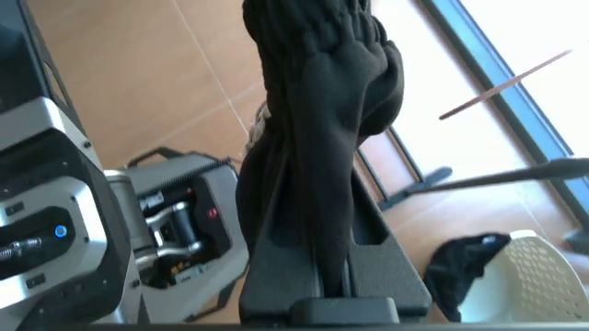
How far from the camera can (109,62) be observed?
1.419 meters

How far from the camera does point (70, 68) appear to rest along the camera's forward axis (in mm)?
1426

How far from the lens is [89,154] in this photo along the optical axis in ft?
1.538

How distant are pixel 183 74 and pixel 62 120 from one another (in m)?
1.006

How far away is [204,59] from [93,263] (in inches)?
44.91

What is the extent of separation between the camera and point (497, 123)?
1147 mm

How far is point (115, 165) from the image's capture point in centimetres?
134.3

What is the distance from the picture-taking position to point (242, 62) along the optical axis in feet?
4.368

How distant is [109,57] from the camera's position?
1.422 m

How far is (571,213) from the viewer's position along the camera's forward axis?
1.125 m

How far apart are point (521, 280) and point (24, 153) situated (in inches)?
52.94

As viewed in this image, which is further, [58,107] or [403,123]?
[403,123]

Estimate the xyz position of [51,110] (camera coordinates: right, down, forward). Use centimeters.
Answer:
(-35.8, -8.2, 43.5)

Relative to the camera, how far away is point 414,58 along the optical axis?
120.5 cm

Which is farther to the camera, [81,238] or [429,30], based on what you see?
[429,30]

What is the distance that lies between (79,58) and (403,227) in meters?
1.691

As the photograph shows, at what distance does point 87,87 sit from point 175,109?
46.3cm

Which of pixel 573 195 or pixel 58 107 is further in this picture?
pixel 573 195

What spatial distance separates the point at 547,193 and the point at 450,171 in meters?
0.381

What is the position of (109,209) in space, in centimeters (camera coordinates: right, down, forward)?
(-28.1, 6.6, 45.2)

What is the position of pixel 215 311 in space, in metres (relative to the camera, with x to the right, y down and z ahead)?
(-0.268, 0.507, 1.031)
